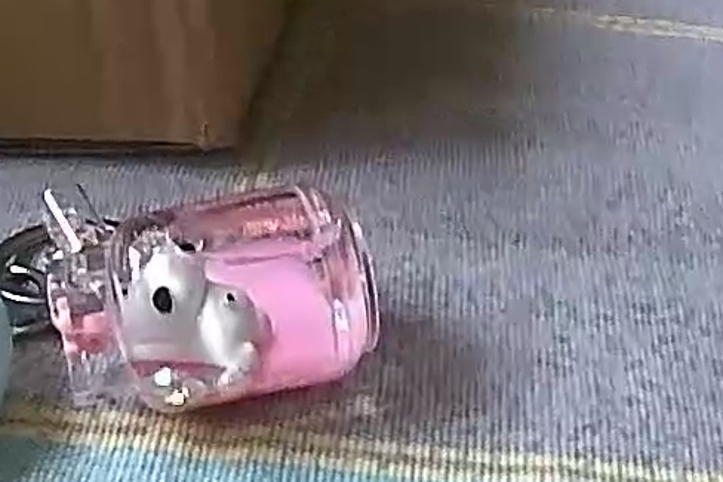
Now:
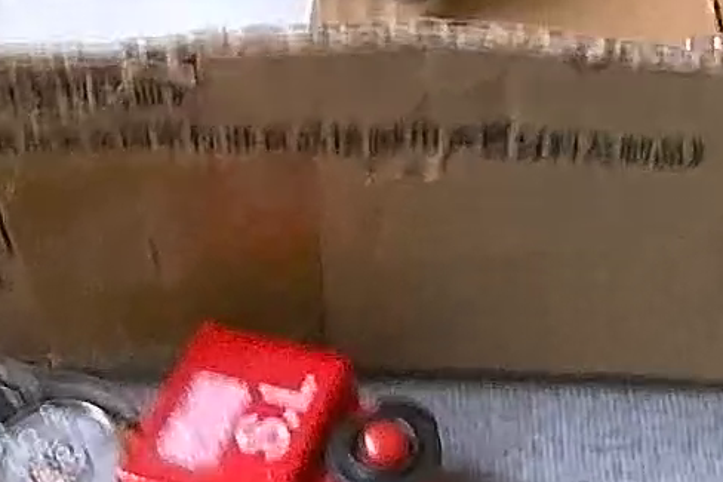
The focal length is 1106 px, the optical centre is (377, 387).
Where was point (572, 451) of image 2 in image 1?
out of view
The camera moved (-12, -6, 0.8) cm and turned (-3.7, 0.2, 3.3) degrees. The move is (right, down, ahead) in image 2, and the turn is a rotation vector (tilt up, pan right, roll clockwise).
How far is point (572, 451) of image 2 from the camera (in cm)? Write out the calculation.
Same point in image 1: out of view, so can't triangulate
Depth ≈ 20.8 cm
